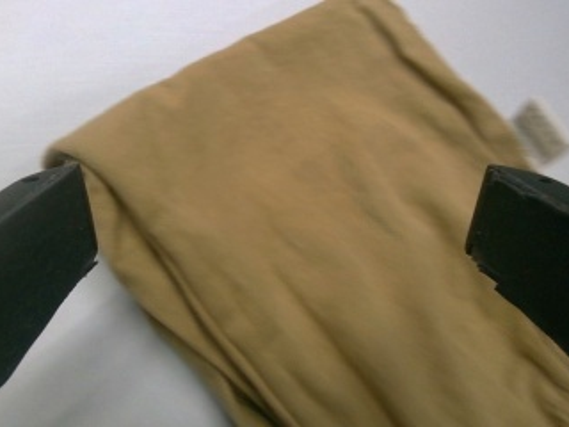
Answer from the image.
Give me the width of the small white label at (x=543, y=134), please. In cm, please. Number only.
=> 1.5
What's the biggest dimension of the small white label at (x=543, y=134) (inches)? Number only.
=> 1.0
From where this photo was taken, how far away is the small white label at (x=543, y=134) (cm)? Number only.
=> 15.2
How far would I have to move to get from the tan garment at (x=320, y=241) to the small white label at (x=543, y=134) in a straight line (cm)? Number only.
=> 10.0
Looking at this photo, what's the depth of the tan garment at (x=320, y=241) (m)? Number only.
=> 0.142
